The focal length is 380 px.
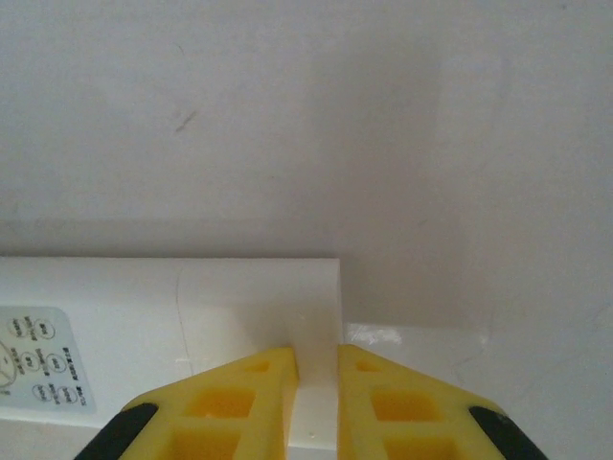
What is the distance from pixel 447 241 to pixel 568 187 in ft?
0.092

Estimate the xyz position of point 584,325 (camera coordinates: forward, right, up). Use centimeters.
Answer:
(9.2, 6.9, -2.3)

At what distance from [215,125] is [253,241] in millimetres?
31

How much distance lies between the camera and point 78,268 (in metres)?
0.099

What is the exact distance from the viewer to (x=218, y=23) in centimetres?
8.4

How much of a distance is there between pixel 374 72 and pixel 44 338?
4.30 inches

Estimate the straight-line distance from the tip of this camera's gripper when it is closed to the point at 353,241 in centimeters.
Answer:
3.3

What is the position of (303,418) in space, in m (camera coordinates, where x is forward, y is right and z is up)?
(0.098, 0.000, -0.049)

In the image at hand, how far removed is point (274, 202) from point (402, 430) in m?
0.059

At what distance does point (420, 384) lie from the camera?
0.071m

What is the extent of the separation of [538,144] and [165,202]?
3.60 inches

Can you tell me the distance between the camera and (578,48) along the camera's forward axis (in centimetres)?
7.4

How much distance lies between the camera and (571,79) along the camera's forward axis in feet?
0.247

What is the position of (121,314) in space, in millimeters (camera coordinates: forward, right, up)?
(95, -47, -22)

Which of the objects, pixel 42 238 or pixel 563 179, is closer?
pixel 563 179

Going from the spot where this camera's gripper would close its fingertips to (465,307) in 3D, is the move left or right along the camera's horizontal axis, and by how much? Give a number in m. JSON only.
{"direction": "right", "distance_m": 0.040}

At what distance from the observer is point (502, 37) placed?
7.5cm

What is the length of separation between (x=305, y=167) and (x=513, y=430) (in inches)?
2.59

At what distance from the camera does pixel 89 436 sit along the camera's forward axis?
14.0 centimetres

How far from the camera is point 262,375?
0.074 meters

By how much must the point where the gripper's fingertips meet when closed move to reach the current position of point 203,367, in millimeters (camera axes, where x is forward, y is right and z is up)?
(3, -28, -2)

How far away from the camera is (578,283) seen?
3.49 inches

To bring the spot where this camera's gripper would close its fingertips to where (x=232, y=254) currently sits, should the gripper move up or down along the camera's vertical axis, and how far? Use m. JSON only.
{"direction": "up", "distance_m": 0.027}

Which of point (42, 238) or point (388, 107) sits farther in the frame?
point (42, 238)

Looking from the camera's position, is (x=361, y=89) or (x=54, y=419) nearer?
(x=361, y=89)
